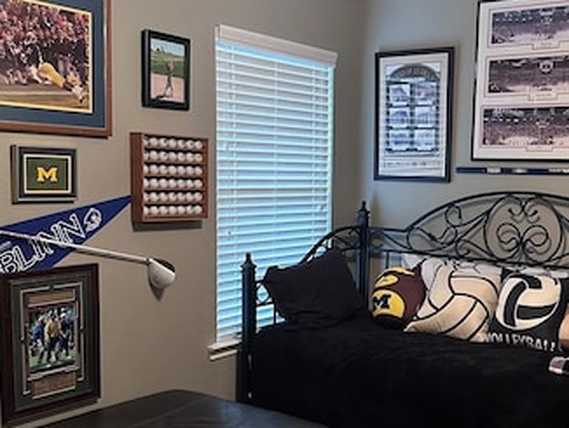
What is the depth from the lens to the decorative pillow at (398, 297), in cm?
370.3
